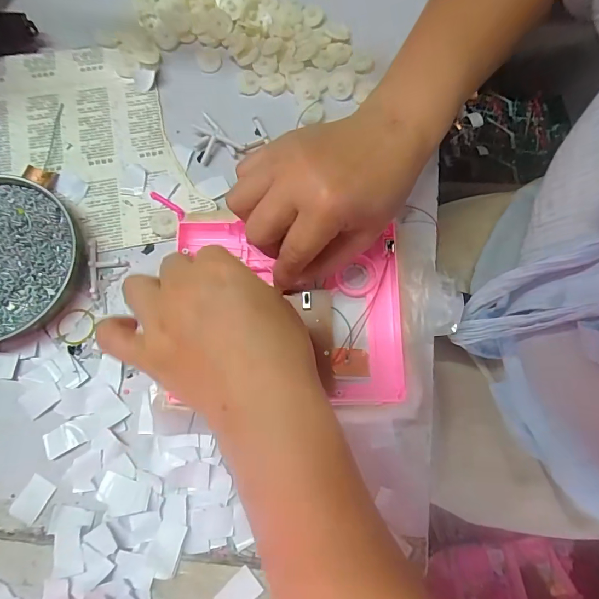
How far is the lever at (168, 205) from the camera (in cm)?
33.7
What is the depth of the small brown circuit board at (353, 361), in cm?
28.2
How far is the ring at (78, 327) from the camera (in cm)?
31.3
